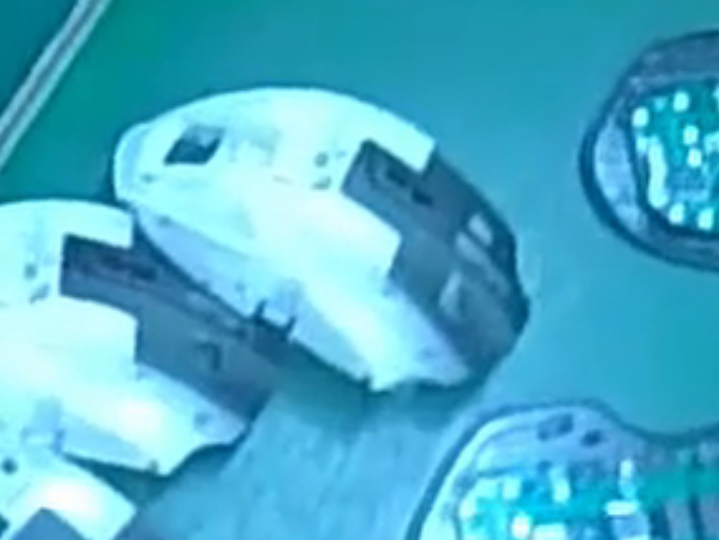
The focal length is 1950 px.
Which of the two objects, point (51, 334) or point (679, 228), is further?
point (679, 228)

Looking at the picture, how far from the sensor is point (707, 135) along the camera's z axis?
1.901ft

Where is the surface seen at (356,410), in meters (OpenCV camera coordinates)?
(-0.001, 0.039, 0.543)

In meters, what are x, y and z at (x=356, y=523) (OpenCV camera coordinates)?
(-0.001, 0.069, 0.533)

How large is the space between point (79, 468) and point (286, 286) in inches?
2.81

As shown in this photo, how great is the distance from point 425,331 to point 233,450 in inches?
2.42

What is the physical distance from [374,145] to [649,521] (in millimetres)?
126

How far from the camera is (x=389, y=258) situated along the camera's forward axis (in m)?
0.510

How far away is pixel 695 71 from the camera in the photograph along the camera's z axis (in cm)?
58.7

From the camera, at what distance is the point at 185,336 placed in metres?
0.506

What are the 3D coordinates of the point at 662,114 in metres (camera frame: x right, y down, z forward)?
(0.088, -0.045, 0.579)

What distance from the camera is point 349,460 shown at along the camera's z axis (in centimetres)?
53.9

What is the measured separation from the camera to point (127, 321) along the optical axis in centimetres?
49.0

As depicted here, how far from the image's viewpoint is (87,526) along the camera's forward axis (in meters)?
0.492

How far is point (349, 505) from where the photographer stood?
0.535m

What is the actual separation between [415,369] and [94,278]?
88 millimetres

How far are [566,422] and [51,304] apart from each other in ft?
0.501

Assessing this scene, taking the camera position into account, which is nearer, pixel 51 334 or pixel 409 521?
pixel 51 334

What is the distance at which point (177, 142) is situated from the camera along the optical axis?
1.759 ft

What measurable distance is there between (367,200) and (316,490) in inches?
3.21
